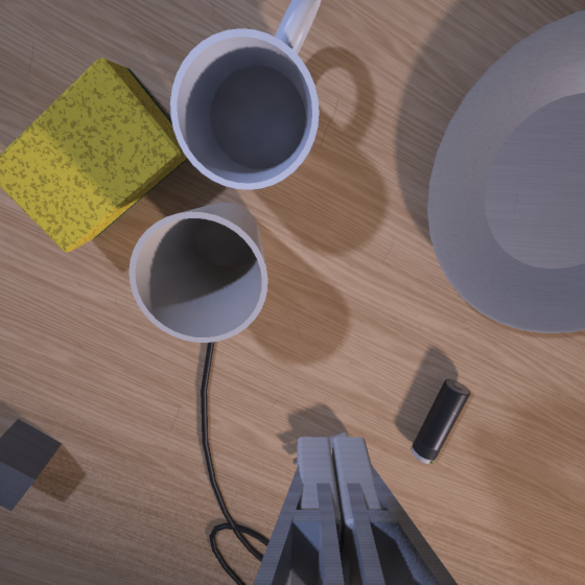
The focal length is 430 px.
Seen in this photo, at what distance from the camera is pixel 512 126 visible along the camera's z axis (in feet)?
0.898

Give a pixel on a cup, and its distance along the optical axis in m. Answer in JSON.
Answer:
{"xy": [201, 273], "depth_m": 0.285}

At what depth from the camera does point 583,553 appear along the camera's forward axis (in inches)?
16.38

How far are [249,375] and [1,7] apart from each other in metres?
0.288

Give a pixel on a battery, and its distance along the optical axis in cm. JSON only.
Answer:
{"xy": [440, 421], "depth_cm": 33.6}

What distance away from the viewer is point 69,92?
23.3 centimetres

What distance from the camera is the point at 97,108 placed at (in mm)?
235

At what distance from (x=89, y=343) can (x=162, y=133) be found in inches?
7.09

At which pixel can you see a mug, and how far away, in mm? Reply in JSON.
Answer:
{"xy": [248, 102], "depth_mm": 269}

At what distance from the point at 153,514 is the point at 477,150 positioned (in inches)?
16.00

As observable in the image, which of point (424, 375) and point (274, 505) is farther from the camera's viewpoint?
point (274, 505)

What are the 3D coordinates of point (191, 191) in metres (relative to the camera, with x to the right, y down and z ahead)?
(-0.069, -0.069, 0.292)

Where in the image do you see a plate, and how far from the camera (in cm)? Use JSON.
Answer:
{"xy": [518, 186], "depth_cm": 28.8}

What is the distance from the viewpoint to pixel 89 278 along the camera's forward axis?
12.34 inches

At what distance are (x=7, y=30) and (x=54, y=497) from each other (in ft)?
1.219

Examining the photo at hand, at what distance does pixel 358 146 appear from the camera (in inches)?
11.11

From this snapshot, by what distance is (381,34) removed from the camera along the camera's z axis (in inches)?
10.22

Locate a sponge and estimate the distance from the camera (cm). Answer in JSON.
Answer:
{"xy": [90, 156], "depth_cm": 24.4}

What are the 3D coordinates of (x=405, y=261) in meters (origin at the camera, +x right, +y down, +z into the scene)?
(0.083, -0.022, 0.310)

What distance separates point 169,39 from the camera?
0.852 ft

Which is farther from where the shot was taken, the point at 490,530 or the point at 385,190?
the point at 490,530

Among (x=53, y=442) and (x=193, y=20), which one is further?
(x=53, y=442)

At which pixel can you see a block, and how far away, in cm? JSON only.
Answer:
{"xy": [22, 461], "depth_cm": 33.2}
